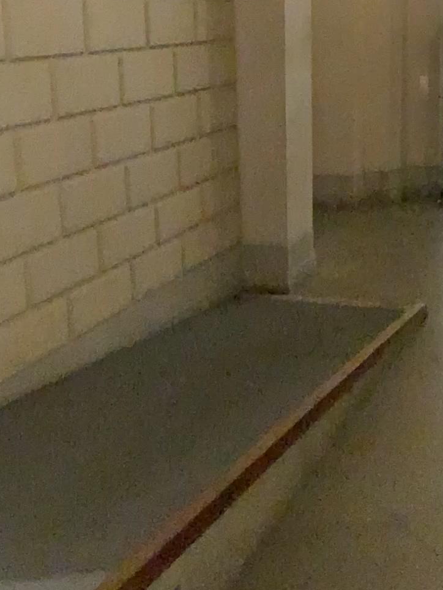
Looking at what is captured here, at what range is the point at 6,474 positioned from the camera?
11.3 feet

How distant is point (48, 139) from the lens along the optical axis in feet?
14.4

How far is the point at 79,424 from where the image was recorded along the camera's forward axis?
13.1 feet

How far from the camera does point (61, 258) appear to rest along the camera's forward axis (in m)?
4.60

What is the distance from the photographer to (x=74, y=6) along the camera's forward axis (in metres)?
4.52

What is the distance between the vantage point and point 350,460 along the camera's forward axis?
4.26 meters

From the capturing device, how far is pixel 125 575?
2631 millimetres

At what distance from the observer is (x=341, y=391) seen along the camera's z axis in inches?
179

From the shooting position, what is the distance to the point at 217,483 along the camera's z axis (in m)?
3.24
